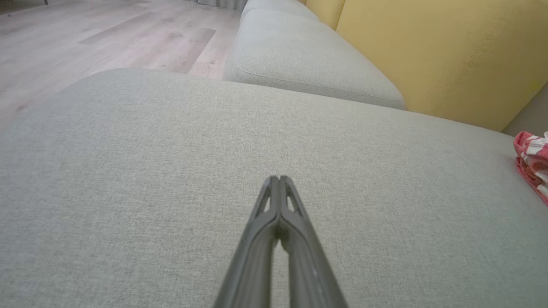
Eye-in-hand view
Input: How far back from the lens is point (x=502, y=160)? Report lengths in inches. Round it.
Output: 15 inches
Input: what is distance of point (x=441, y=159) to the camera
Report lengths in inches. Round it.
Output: 13 inches
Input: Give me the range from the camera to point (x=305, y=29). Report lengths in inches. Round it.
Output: 41 inches
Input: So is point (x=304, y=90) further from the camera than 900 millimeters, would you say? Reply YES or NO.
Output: NO
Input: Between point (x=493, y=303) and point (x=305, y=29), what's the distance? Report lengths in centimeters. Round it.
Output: 111 centimeters
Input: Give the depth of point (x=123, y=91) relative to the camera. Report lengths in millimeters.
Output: 340 millimeters
